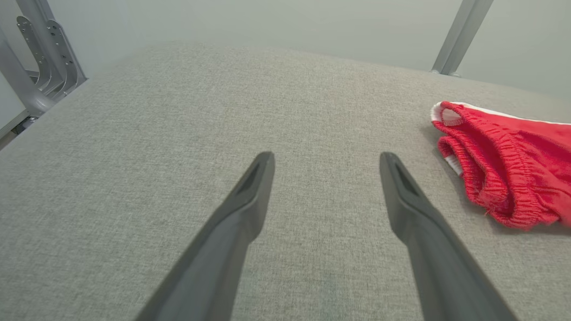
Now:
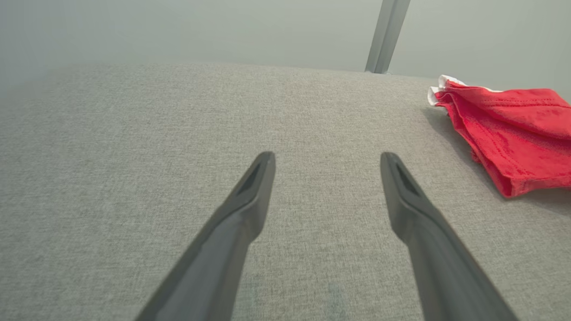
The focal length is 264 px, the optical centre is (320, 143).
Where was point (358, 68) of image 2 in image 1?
[425, 67]
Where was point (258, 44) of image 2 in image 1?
[328, 34]
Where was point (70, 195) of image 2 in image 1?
[187, 166]
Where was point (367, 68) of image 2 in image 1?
[434, 67]
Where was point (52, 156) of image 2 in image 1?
[167, 128]
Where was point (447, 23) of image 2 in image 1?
[529, 27]
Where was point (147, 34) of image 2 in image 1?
[226, 16]
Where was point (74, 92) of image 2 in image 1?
[178, 70]
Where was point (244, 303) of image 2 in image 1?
[345, 289]
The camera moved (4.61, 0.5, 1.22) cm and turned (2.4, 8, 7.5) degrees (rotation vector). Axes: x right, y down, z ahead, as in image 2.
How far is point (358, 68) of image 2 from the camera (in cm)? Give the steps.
In image 1: (425, 67)
Lens distortion: small
Corrected for the turn = (425, 67) rotated by (-2.4, -8, -7.5) degrees = (374, 72)
Shift in x = 374 - 358 = 16 px
Pixels from centre = 374 - 320 = 54 px
Depth = (focal length * move right - pixels from centre * move ahead) / shift = (264 * 4.61 - 54 * 1.22) / 16 = (1217.04 - 65.88) / 16 = 1151.16 / 16 = 71.9 cm
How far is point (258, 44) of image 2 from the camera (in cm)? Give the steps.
In image 1: (328, 34)
Lens distortion: small
Corrected for the turn = (328, 34) rotated by (-2.4, -8, -7.5) degrees = (278, 48)
Shift in x = 278 - 258 = 20 px
Pixels from centre = 278 - 320 = -42 px
Depth = (focal length * move right - pixels from centre * move ahead) / shift = (264 * 4.61 - (-42) * 1.22) / 20 = (1217.04 - (-51.24)) / 20 = 1268.28 / 20 = 63.4 cm
